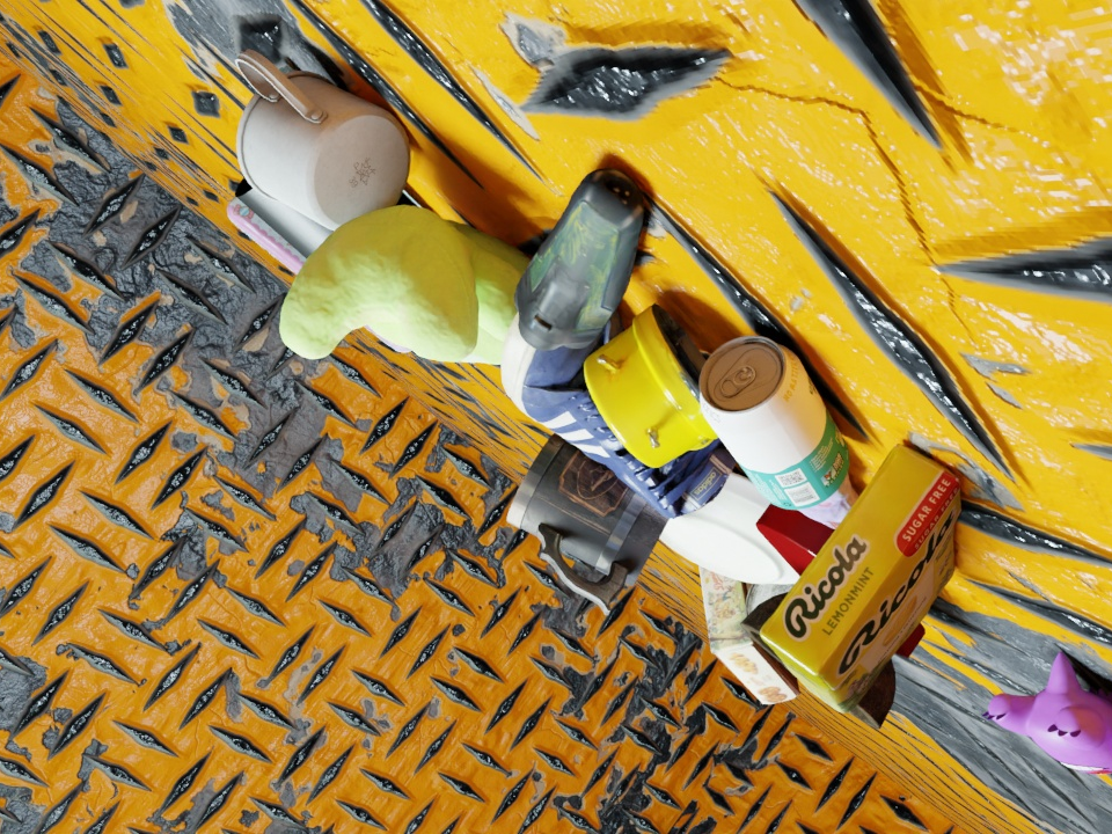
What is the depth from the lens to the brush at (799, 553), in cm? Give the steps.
Edges: (737, 612), (924, 630)
Actual size across the view: about 13.6 cm
Size in the image = sqrt((924 - 737)^2 + (630 - 612)^2) = 188 px
Focal length: about 1060 px
Depth = focal length * actual size / size in the image = 1060 * 13.6 / 188 = 76.7 cm
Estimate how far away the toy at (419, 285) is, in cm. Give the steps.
Edges: (283, 301), (516, 309)
Actual size across the view: about 14.9 cm
Size in the image = sqrt((516 - 283)^2 + (309 - 301)^2) = 233 px
Depth = focal length * actual size / size in the image = 1060 * 14.9 / 233 = 67.8 cm
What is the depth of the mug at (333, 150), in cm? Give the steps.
Edges: (242, 113), (402, 192)
Actual size across the view: about 10.8 cm
Size in the image = sqrt((402 - 242)^2 + (192 - 113)^2) = 178 px
Depth = focal length * actual size / size in the image = 1060 * 10.8 / 178 = 64.3 cm
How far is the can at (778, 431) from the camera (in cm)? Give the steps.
Edges: (726, 343), (837, 526)
Actual size across the view: about 11.1 cm
Size in the image = sqrt((837 - 726)^2 + (526 - 343)^2) = 214 px
Depth = focal length * actual size / size in the image = 1060 * 11.1 / 214 = 55.0 cm
